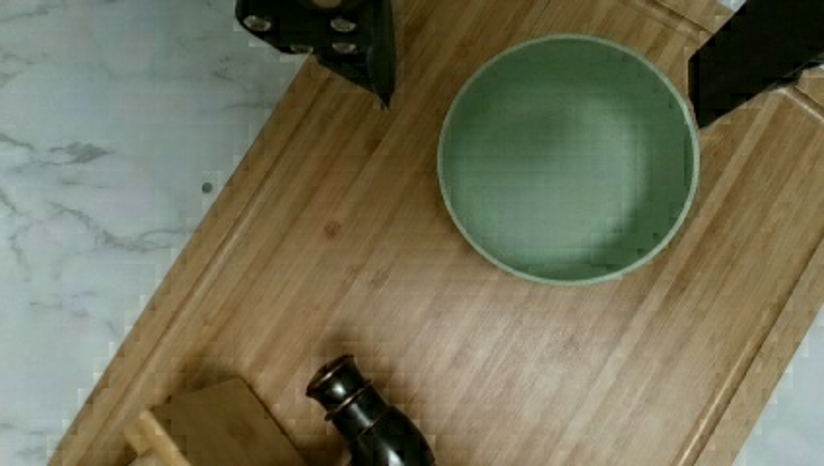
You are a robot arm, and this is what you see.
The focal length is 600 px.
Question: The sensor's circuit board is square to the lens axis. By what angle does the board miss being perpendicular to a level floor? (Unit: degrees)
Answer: 83 degrees.

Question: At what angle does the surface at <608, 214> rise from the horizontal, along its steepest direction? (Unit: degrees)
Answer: 14 degrees.

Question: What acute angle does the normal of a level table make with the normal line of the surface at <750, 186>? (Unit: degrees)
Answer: 1 degree.

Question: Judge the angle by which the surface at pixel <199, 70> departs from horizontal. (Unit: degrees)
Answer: 0 degrees.

